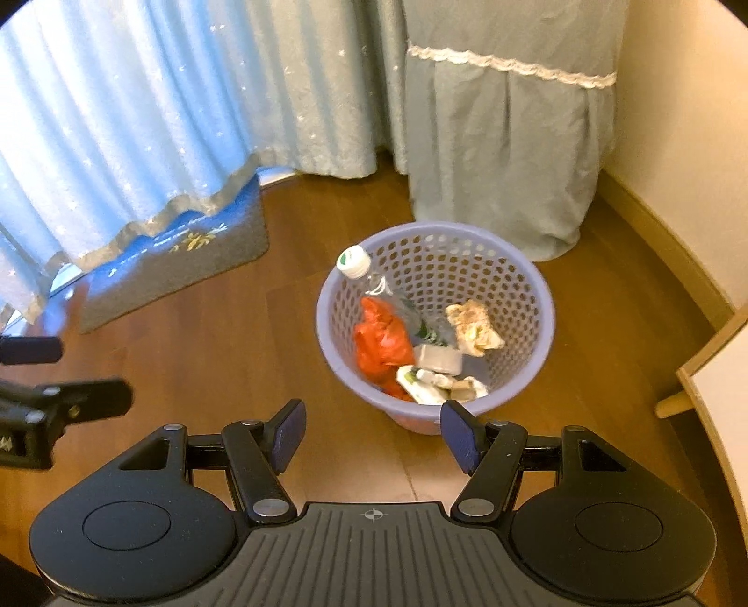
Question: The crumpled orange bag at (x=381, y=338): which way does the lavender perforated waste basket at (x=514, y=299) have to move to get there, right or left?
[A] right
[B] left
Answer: B

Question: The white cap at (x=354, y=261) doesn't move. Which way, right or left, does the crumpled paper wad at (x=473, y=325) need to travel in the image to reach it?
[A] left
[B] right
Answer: A

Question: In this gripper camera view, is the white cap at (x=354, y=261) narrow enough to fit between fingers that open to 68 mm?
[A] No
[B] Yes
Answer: B

